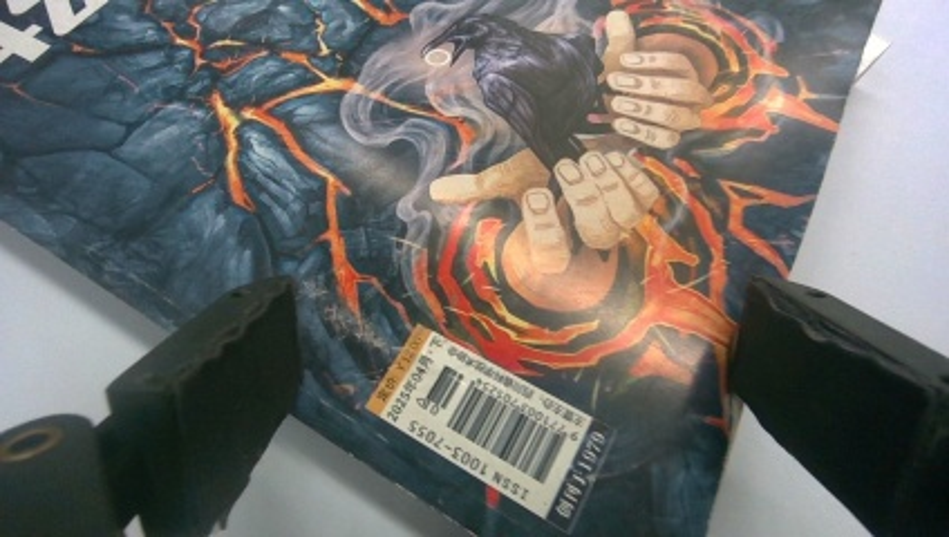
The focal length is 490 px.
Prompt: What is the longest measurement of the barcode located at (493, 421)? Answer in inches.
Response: I'd put the barcode located at (493, 421) at 0.7 inches.

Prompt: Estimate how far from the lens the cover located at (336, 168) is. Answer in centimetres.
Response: Looks like 10.8 centimetres.

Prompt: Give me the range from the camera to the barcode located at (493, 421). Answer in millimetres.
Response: I'd estimate 86 millimetres.

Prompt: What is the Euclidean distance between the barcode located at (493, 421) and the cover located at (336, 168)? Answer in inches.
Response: 2.5 inches or so.

